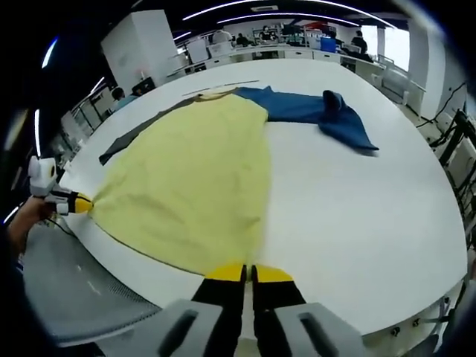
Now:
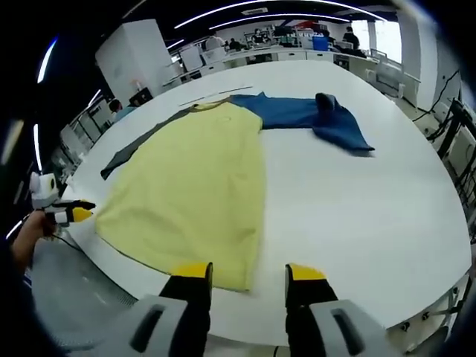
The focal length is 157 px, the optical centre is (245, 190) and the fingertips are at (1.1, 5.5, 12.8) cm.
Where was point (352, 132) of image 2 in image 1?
[357, 131]
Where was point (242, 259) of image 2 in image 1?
[244, 251]
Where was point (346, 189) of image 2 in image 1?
[350, 186]
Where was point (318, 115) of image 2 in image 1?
[324, 112]
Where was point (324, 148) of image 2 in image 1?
[329, 144]
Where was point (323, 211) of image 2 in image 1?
[326, 206]
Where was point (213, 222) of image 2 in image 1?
[215, 211]
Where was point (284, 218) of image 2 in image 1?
[288, 210]
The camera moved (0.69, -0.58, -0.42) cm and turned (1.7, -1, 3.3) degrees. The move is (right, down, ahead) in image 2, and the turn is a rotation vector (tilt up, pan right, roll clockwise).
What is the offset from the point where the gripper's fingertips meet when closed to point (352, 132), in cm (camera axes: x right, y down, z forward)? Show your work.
Same point in image 1: (357, 131)
Lens distortion: too large to triangulate
Depth: about 20.1 cm
Right of the camera: about 17.5 cm
Down from the camera: about -9.7 cm
From the fingertips = (right, down, depth) - fingertips = (17.5, -9.7, 20.1) - (1.1, 5.5, 12.8) = (16.4, -15.2, 7.3) cm
Between the fingers? no
